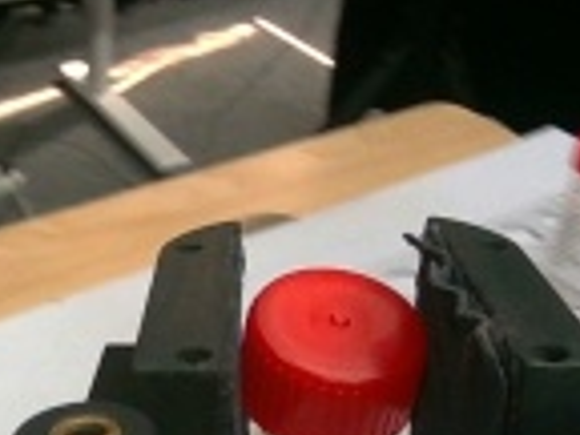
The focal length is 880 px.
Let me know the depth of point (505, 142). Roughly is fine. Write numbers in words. twenty-six inches
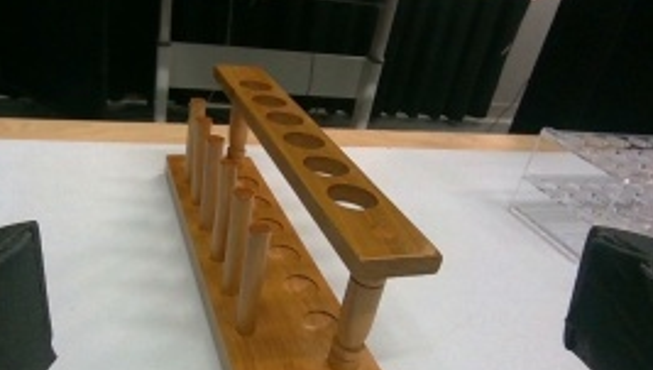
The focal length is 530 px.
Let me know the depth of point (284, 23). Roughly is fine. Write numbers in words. eighty-four inches
